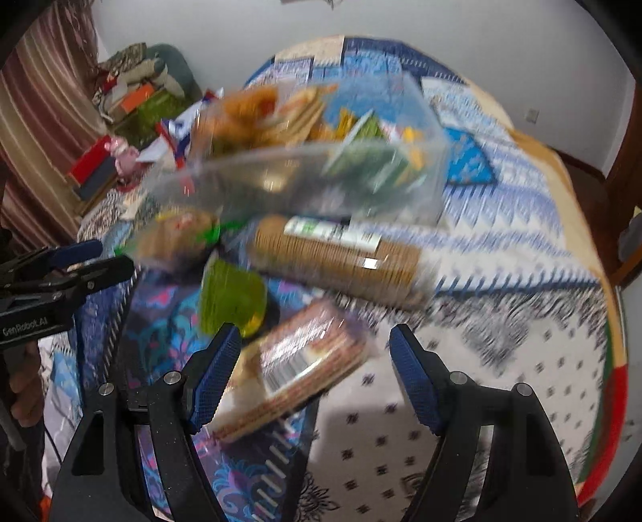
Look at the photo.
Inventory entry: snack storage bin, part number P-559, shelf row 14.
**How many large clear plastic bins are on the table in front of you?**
There is one large clear plastic bin on the table.

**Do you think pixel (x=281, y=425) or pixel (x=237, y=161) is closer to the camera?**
pixel (x=281, y=425)

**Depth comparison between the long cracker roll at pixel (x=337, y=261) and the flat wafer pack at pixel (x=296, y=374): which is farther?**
long cracker roll

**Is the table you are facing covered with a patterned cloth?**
Yes, a patterned cloth covers the table.

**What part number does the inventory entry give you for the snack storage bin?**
The part number given is P-559.

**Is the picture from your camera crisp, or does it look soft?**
It looks rather soft and slightly blurred, so fine print on the packages is hard to read.

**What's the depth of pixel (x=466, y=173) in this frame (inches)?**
7.6

